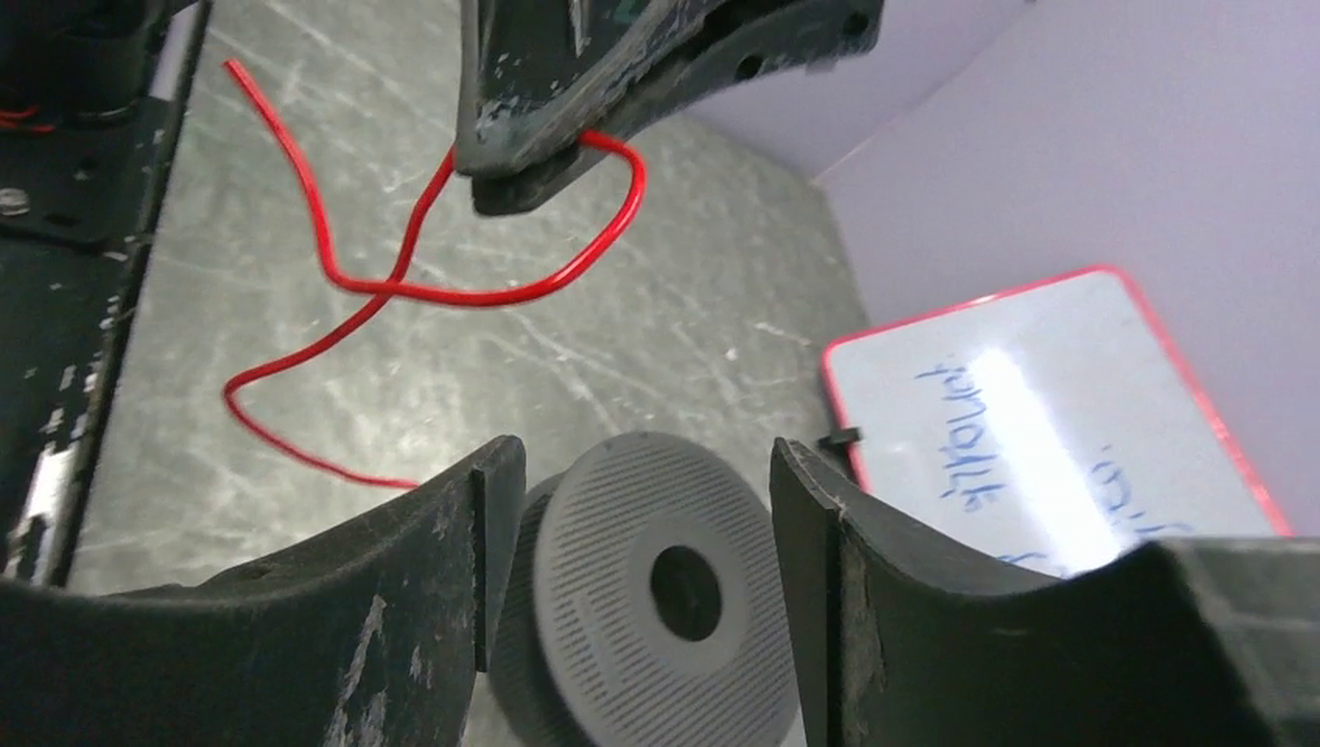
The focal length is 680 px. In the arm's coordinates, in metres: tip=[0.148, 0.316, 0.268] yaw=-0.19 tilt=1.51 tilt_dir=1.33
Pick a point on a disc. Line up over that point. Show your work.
Disc: pixel (695, 567)
Spot straight below the gripper: (311, 662)
Offset right in the image ≈ 0.189 m
Offset up in the image ≈ 0.073 m
Image right, in the arm's axes = (cos(yaw), sin(yaw)) = (cos(-0.19), sin(-0.19)) = (0.982, -0.189)
Image up, in the arm's axes = (-sin(yaw), cos(yaw)) = (0.189, 0.982)
Move = offset right * image right + offset up * image up = 0.189 * (0.982, -0.189) + 0.073 * (0.189, 0.982) = (0.199, 0.036) m
New position = tip + move = (0.148, 0.316) + (0.199, 0.036) = (0.347, 0.352) m
Distance to move = sqrt(0.199^2 + 0.036^2) = 0.202 m
Lined up already (within 0.02 m)? 0.202 >= 0.02, so no
